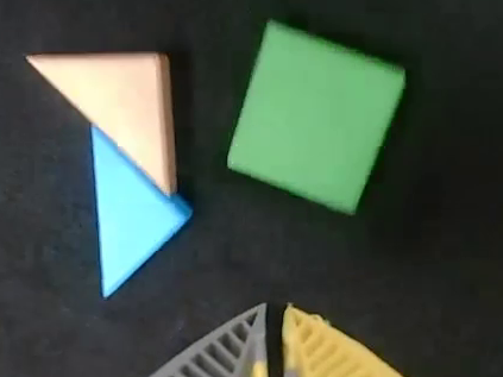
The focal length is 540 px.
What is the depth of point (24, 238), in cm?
13.8
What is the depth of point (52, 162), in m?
0.130
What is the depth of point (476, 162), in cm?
12.5
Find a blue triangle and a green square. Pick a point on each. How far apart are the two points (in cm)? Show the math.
Blue triangle: pixel (137, 219), depth ≈ 13.0 cm
Green square: pixel (320, 100), depth ≈ 11.4 cm
Gap across the image ≈ 5.0 cm
Depth gap = 13.0 − 11.4 = 1.6 cm
Total distance = √(gap across the image² + depth gap²) = √(5.0² + 1.6²) = 5.2 cm
